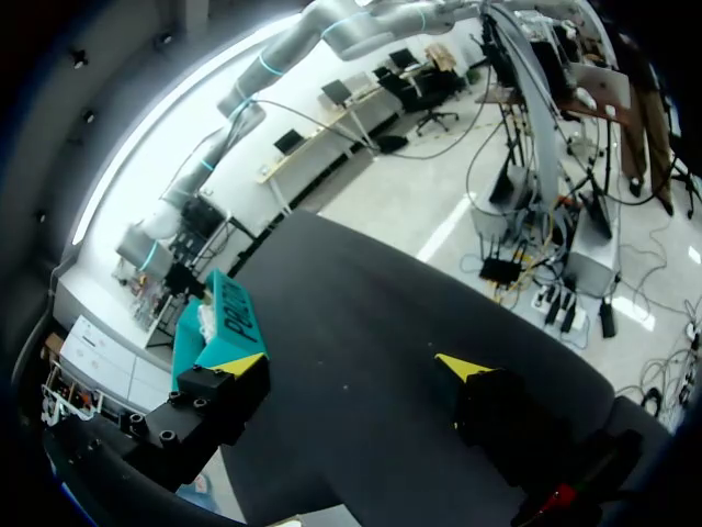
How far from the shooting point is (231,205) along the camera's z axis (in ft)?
8.875

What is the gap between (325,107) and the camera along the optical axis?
2.799 m

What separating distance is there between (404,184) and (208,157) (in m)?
1.898

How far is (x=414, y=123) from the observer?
2.973 m

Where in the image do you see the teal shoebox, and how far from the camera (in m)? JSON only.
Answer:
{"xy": [225, 323], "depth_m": 0.486}

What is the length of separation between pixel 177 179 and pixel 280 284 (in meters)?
0.460

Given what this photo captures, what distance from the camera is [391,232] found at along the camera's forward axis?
5.878ft

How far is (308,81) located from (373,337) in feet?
11.754

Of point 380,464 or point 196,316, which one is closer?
point 380,464

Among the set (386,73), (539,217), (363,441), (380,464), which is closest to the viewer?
(380,464)

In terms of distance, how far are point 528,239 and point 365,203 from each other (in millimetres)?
1634

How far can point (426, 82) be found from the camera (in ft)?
7.476

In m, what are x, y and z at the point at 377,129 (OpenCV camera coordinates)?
(0.450, -2.414, 3.453)

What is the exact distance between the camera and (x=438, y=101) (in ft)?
7.005

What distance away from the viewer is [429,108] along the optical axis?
2279mm

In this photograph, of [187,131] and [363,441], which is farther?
[187,131]

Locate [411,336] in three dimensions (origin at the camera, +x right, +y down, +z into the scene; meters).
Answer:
(0.099, 0.110, 0.361)

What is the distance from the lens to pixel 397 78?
2.292 metres
